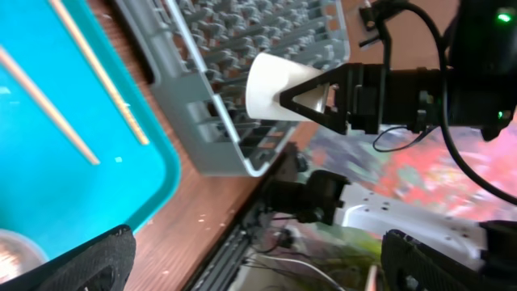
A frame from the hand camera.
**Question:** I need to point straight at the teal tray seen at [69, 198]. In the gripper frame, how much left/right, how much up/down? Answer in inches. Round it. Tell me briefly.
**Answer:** Go 8 inches left and 4 inches down.

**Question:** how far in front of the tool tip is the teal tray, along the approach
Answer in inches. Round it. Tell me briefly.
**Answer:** 6 inches along the approach axis.

